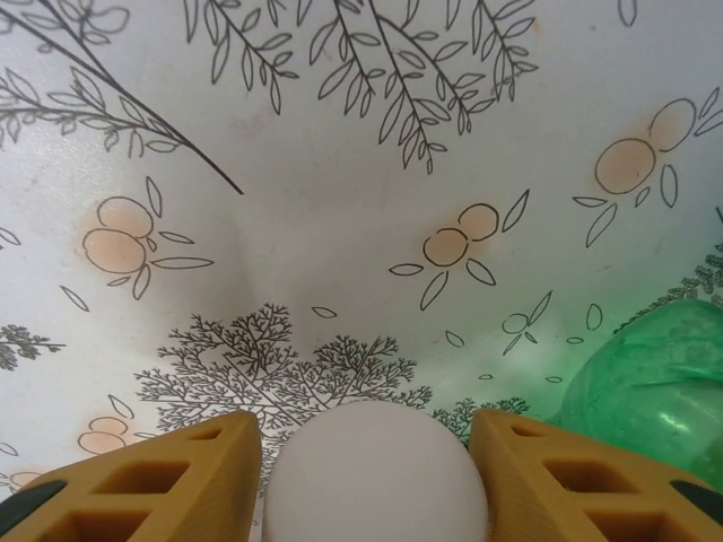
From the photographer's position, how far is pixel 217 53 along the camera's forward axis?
0.062 metres

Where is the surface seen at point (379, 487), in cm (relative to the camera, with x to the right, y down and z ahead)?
(0.3, 3.6, 7.3)

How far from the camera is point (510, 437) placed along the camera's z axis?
0.077 meters

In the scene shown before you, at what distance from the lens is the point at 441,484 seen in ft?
0.247

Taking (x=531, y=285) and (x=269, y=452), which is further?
(x=269, y=452)

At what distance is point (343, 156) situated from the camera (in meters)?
0.074

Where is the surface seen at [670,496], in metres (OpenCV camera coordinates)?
(0.042, 0.031, 0.060)

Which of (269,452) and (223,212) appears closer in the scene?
(223,212)

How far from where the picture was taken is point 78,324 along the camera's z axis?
0.087 metres

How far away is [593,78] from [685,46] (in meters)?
0.015

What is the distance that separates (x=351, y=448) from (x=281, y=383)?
0.033m

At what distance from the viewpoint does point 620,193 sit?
88 mm

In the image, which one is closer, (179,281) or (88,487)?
(88,487)

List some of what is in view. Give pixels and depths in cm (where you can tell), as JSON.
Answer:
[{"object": "green bottle", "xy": [661, 390]}, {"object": "white rounded cap", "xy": [379, 480], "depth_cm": 7.4}]

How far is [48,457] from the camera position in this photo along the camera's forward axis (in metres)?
0.110

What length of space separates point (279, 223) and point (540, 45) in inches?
2.02

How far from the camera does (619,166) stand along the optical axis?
0.084m
